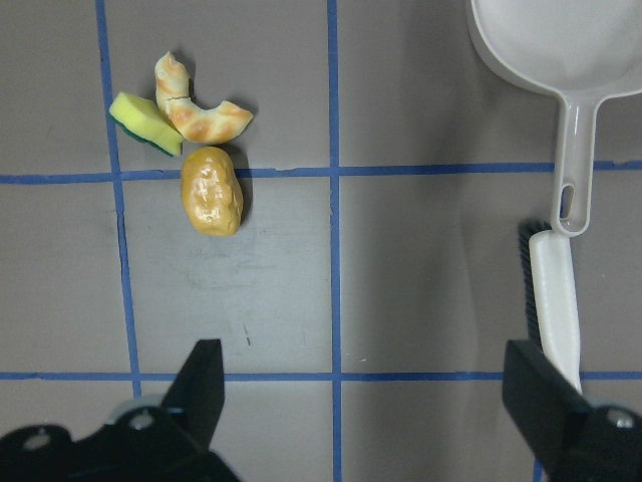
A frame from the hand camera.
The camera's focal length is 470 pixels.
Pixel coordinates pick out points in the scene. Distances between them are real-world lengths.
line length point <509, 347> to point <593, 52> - 46.0cm
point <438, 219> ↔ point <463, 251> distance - 4.5cm
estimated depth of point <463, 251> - 50.6cm
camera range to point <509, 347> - 13.6cm
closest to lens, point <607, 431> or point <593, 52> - point <607, 431>
